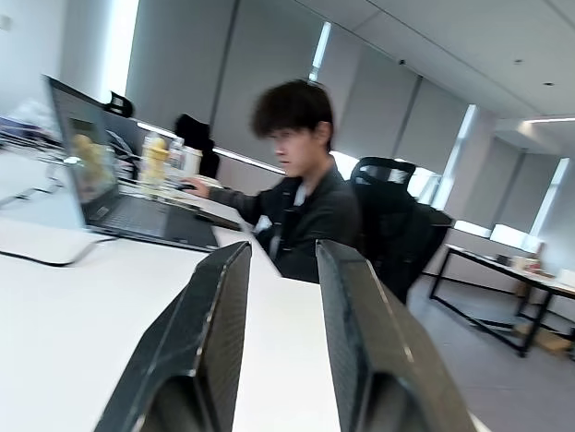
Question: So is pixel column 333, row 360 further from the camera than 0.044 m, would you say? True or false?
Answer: True

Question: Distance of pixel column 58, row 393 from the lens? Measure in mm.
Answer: 215 mm

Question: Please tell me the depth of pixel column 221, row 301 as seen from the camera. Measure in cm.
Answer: 6.4 cm

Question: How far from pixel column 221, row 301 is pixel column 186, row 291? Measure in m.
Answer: 0.010 m

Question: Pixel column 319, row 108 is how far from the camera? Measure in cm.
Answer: 89.1 cm

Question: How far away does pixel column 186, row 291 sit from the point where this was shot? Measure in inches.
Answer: 2.7 in

